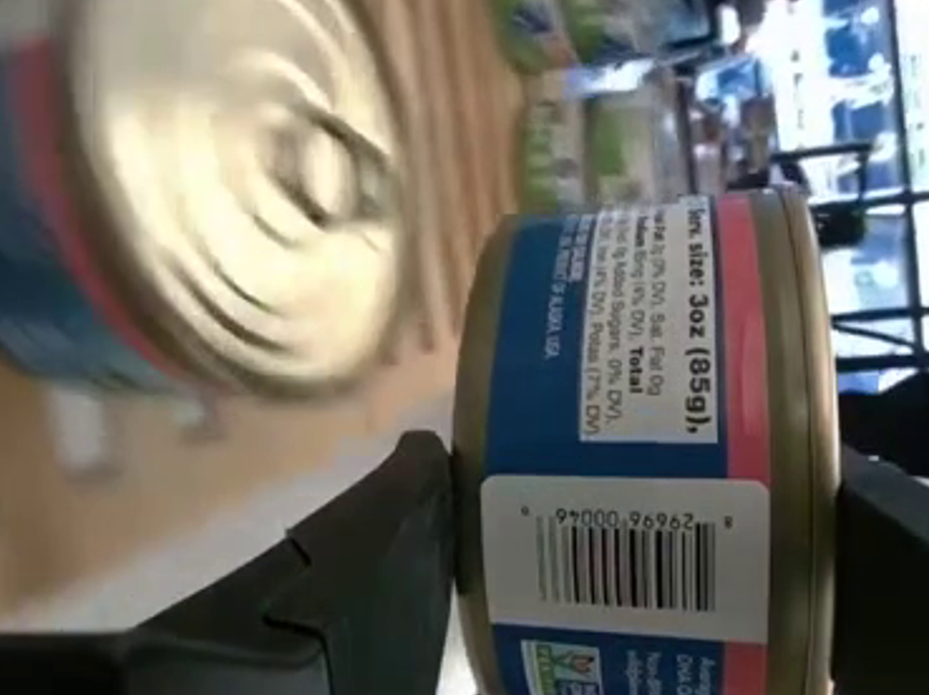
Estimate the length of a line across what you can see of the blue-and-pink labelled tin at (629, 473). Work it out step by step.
True size ~ 4.2 cm
Edges: (456, 473), (839, 473)
Apparent size = 839 - 456 = 383 px
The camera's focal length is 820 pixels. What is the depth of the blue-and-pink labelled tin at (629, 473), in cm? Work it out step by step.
Distance = focal length * true size / apparent size = 820 * 4.2 / 383 = 9.0 cm
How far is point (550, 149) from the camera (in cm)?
35.8
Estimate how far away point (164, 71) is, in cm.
11.3
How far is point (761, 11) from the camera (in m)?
3.764
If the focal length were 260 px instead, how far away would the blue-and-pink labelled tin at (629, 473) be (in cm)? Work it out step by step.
Distance = focal length * true size / apparent size = 260 * 4.2 / 383 = 2.9 cm
